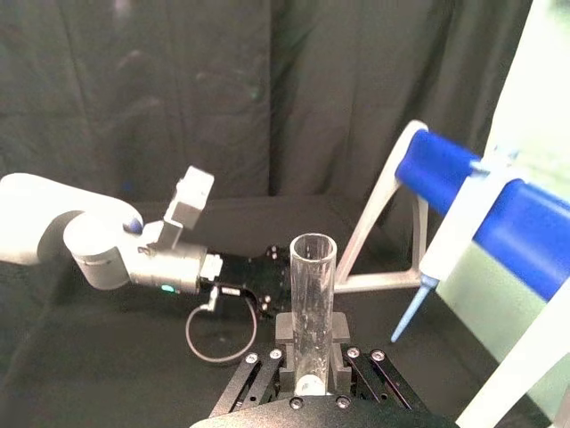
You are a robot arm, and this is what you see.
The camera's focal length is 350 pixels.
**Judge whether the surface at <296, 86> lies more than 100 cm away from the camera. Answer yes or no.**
no

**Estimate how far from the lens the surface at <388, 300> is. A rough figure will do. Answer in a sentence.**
In this image, the depth of the surface at <388, 300> is roughly 56 cm.

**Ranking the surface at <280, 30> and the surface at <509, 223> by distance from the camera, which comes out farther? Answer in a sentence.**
Out of the surface at <280, 30> and the surface at <509, 223>, the one further from the camera is the surface at <280, 30>.

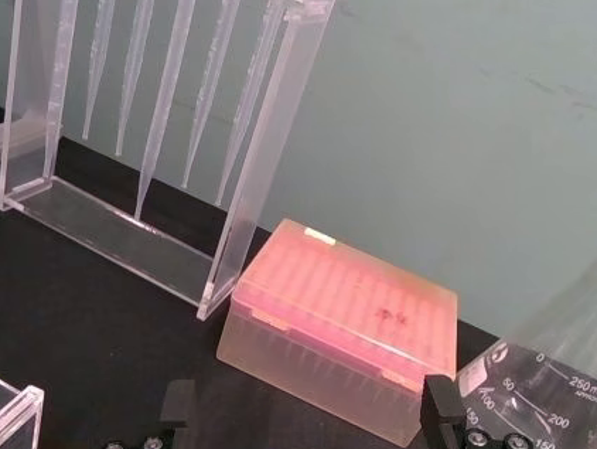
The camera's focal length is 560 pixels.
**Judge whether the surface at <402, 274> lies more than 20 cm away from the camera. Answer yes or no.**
yes

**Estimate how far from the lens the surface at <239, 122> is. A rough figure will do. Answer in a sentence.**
In this image, the depth of the surface at <239, 122> is roughly 30 cm.

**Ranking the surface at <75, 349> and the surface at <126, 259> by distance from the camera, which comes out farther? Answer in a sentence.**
Out of the surface at <75, 349> and the surface at <126, 259>, the one further from the camera is the surface at <126, 259>.

